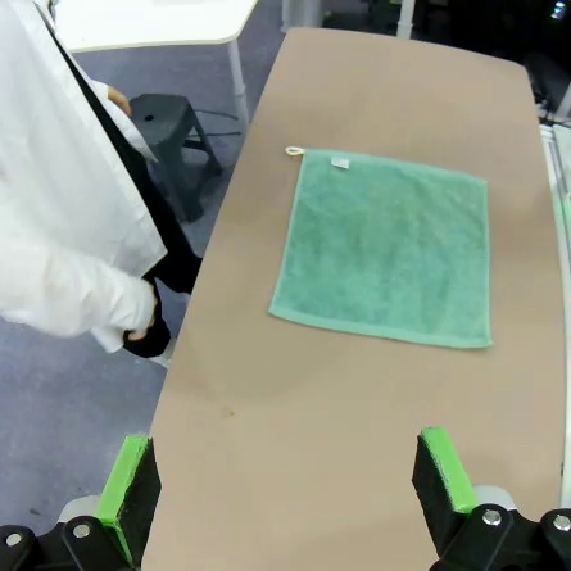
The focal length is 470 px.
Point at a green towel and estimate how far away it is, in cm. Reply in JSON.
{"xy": [385, 259], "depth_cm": 72.6}
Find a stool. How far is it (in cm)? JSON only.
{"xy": [166, 121], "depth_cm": 152.4}
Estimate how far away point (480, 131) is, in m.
0.839
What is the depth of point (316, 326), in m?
0.686
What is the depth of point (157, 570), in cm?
55.4
